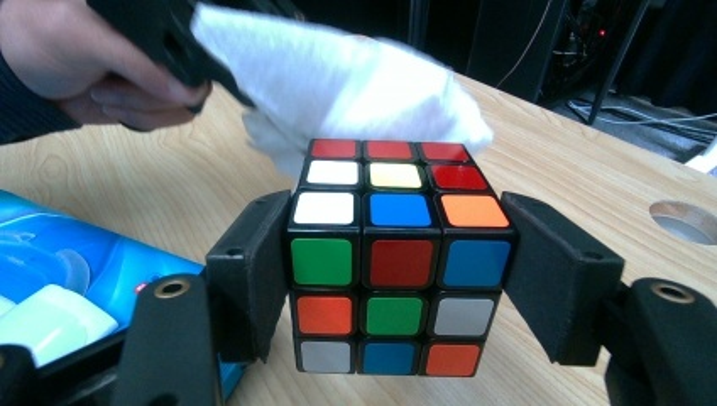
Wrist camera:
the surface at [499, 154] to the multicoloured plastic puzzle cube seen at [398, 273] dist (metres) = 0.304
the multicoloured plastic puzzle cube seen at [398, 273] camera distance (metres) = 0.082
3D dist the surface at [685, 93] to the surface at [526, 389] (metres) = 2.040
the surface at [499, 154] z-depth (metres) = 0.351
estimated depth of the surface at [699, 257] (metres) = 0.250
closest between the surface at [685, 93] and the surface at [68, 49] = surface at [68, 49]
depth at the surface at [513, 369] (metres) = 0.191
